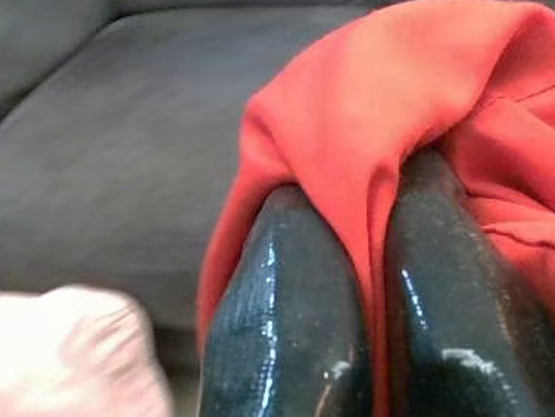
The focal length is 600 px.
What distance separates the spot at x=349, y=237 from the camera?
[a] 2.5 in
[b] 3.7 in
[a]
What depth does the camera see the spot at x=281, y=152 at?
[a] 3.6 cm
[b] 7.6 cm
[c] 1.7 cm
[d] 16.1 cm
[b]
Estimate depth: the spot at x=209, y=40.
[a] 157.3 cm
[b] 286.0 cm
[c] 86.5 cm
[c]
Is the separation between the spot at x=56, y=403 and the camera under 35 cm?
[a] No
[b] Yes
[a]
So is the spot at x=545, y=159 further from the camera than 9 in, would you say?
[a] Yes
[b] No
[b]
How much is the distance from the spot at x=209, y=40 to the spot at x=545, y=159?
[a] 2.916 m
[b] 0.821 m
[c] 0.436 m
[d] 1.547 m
[b]
